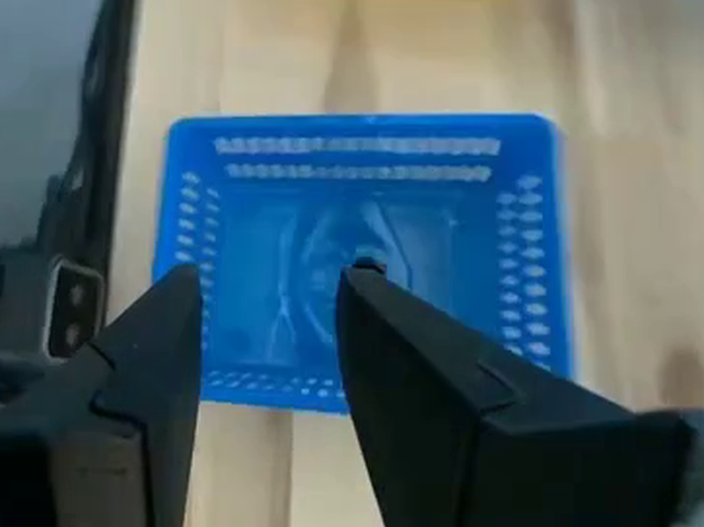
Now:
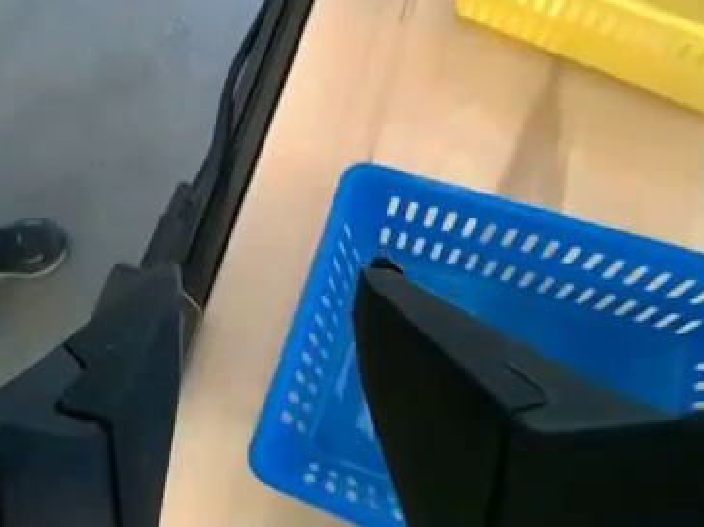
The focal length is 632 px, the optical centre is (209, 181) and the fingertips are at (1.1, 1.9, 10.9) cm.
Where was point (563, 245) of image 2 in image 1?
[361, 139]
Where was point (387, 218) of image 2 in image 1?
[221, 155]
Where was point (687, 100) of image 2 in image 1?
out of view
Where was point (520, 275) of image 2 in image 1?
[335, 170]
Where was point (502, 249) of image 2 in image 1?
[316, 154]
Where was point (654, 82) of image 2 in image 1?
out of view
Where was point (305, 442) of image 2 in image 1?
[209, 355]
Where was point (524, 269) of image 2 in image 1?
[336, 165]
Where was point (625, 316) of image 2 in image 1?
[423, 178]
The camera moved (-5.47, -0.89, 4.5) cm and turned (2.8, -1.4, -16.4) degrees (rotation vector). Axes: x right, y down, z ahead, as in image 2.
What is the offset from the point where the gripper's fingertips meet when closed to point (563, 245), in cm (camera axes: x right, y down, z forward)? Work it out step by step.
In image 1: (361, 139)
Lens distortion: small
Corrected for the turn = (361, 139) rotated by (-2.8, 1.4, 16.4) degrees = (378, 216)
Disparity in x = 378 - 563 = -185 px
Pixels from centre = 378 - 209 = 169 px
Depth = (focal length * move right - pixels from centre * move ahead) / disparity = (632 * (-5.47) - 169 * 4.5) / (-185) = (-3457.04 - 760.5) / (-185) = -4217.54 / (-185) = 22.8 cm
Right of the camera = (x - centre x) * depth / focal length = (563 - 209) * 22.8 / 632 = 12.8 cm
Down from the camera = (y - centre y) * depth / focal length = (245 - 181) * 22.8 / 632 = 2.3 cm
From the fingertips = (right, down, depth) - fingertips = (12.8, 2.3, 22.8) - (1.1, 1.9, 10.9) = (11.7, 0.4, 11.9) cm
Between the fingers? no
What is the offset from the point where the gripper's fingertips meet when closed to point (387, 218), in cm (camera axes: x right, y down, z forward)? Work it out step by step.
In image 1: (221, 155)
Lens distortion: small
Corrected for the turn = (221, 155) rotated by (-2.8, 1.4, 16.4) degrees = (239, 192)
Disparity in x = 239 - 387 = -148 px
Pixels from centre = 239 - 209 = 30 px
Depth = (focal length * move right - pixels from centre * move ahead) / disparity = (632 * (-5.47) - 30 * 4.5) / (-148) = (-3457.04 - 135) / (-148) = -3592.04 / (-148) = 24.3 cm
Right of the camera = (x - centre x) * depth / focal length = (387 - 209) * 24.3 / 632 = 6.8 cm
Down from the camera = (y - centre y) * depth / focal length = (218 - 181) * 24.3 / 632 = 1.4 cm
From the fingertips = (right, down, depth) - fingertips = (6.8, 1.4, 24.3) - (1.1, 1.9, 10.9) = (5.7, -0.5, 13.4) cm
Between the fingers? no
